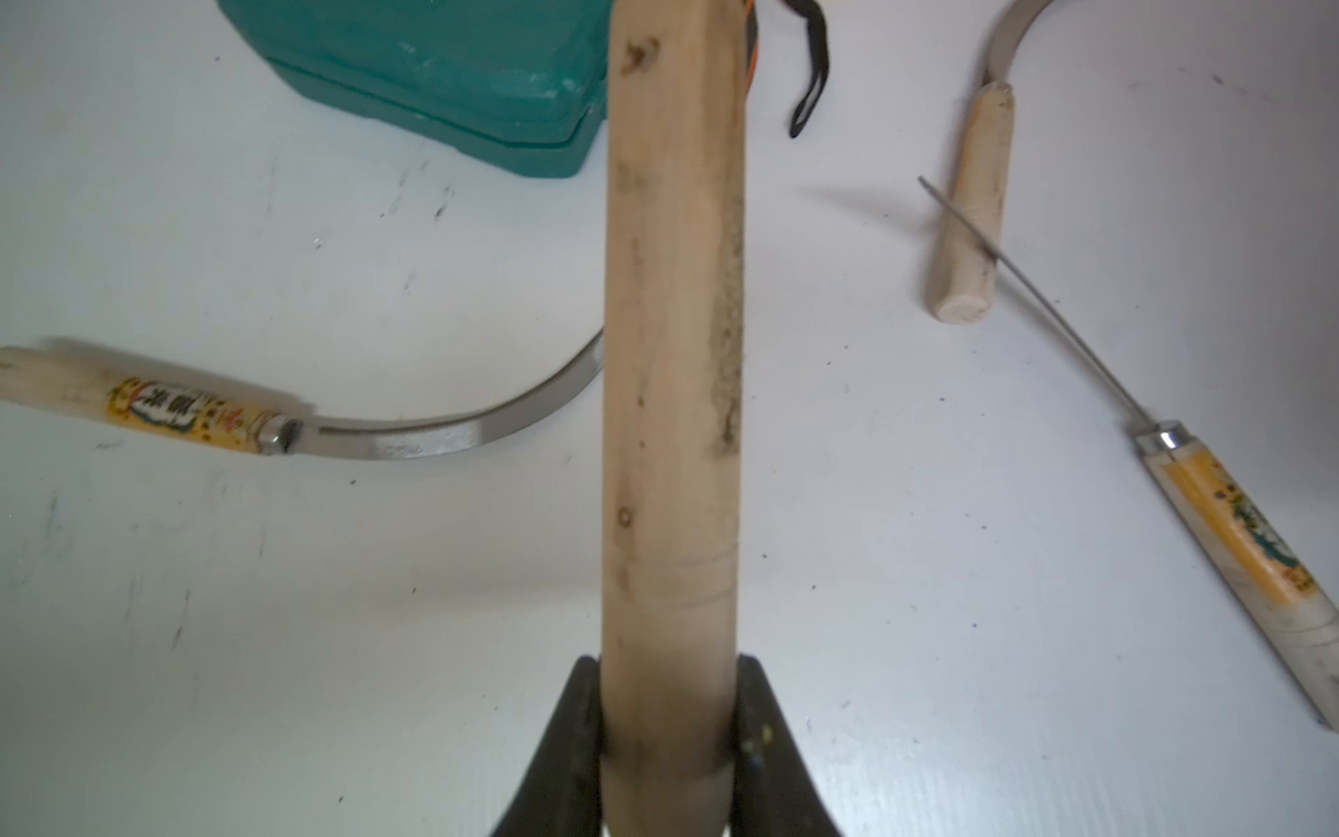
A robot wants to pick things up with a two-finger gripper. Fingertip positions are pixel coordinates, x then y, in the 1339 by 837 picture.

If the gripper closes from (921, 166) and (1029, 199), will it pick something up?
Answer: Yes

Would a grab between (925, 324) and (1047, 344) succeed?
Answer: No

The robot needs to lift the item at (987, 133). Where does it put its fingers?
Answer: [[930, 181], [1014, 201]]

